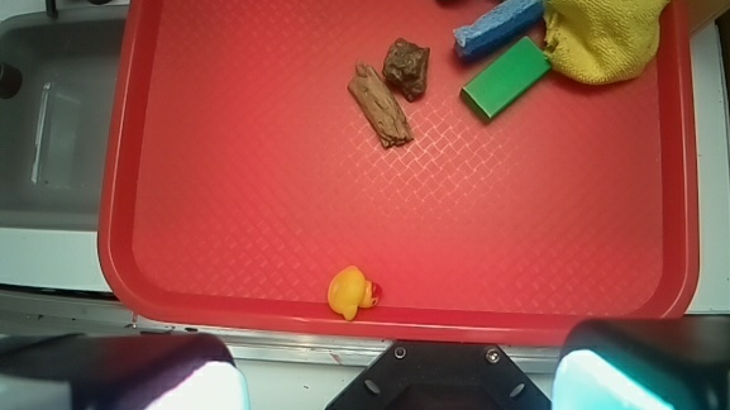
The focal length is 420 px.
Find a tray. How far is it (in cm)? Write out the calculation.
Pixel: (253, 153)
Endpoints: (113, 116), (693, 139)
Span in the image = √((693 - 113)² + (139 - 116)²) = 580 px
Actual span ≈ 42.0 cm
Distance from the camera = focal length × actual span / span in the image = 420 × 42.0 / 580 = 30.4 cm
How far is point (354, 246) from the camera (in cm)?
29.3
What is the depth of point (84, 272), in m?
0.306
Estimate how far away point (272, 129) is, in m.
0.304
